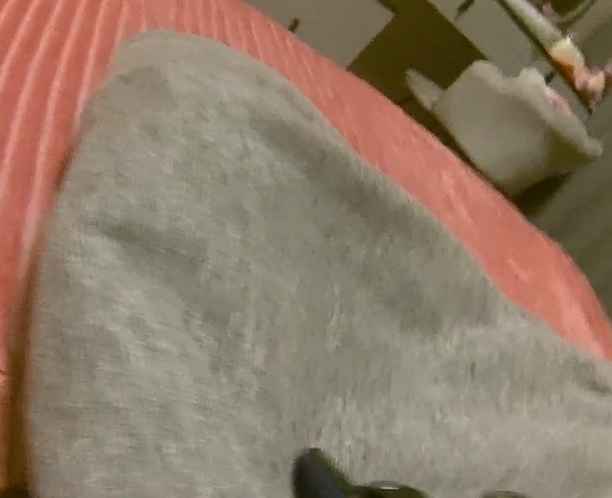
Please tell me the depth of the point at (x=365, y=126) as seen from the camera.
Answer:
44.7 centimetres from the camera.
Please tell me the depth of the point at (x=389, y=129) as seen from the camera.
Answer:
49.7 centimetres from the camera.
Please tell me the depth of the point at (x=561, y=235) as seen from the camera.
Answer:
161.6 centimetres from the camera.
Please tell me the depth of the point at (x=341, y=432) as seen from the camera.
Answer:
16.1 centimetres from the camera.
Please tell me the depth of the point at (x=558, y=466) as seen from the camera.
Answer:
19.9 centimetres from the camera.
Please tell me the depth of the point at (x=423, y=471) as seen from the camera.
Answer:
17.0 centimetres from the camera.
